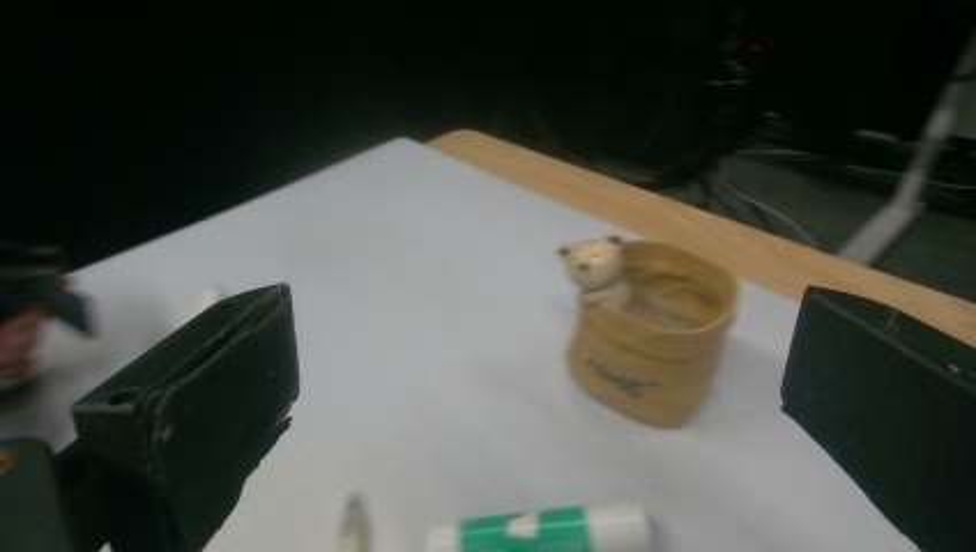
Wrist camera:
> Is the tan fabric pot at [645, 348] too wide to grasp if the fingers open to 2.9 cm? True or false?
True
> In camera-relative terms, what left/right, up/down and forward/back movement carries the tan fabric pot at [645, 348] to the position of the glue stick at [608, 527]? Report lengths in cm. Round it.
left: 2 / down: 7 / back: 3
